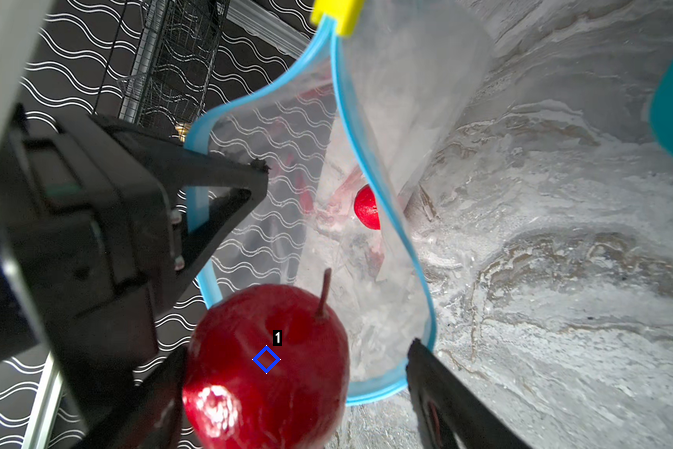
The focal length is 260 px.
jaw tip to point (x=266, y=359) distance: 21 millimeters
